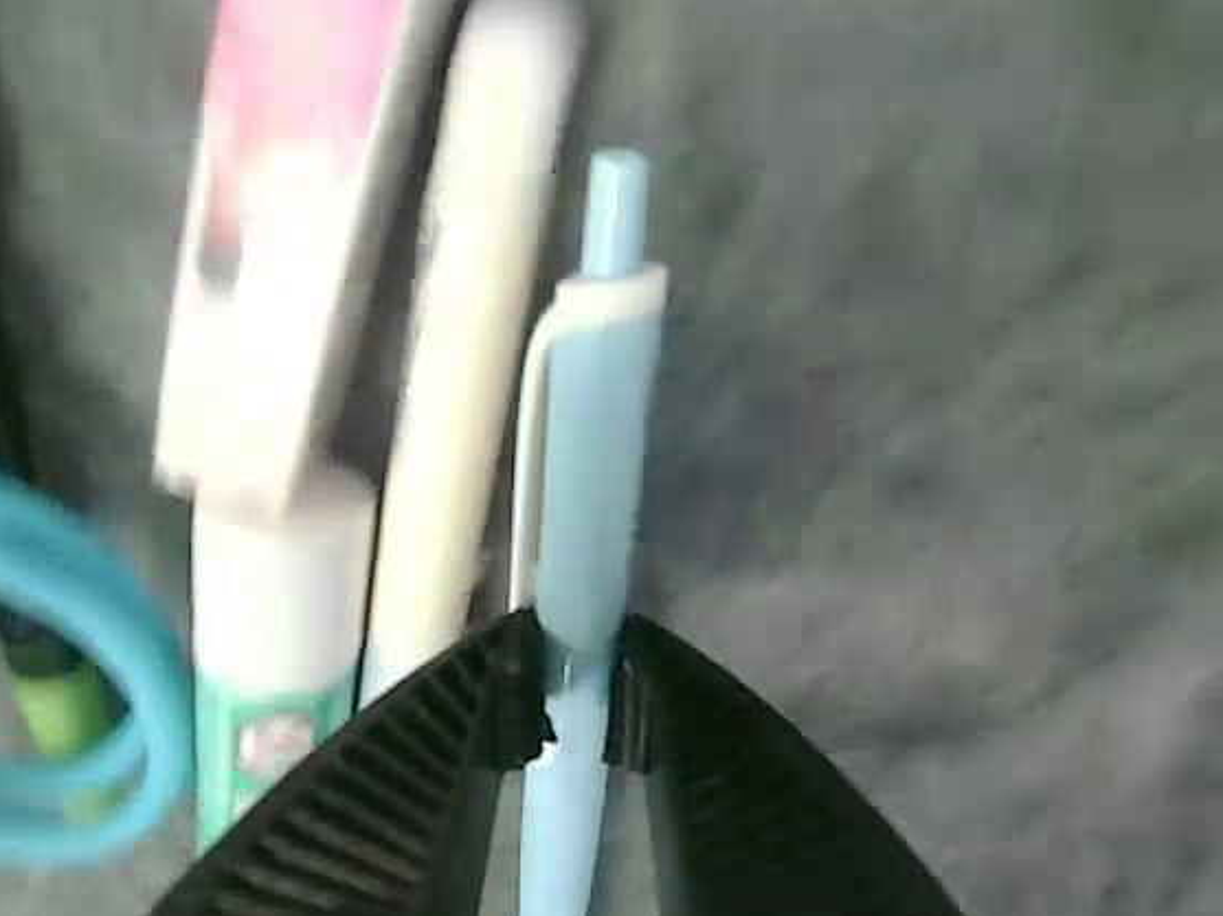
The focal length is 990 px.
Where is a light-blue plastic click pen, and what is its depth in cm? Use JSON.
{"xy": [585, 468], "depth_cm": 11.2}
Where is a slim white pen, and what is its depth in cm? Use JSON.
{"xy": [462, 359], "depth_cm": 11.2}
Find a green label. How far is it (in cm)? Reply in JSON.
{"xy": [275, 750], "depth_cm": 12.7}
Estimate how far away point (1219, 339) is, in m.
0.113
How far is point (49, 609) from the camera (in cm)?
12.4
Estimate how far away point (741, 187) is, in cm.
10.8
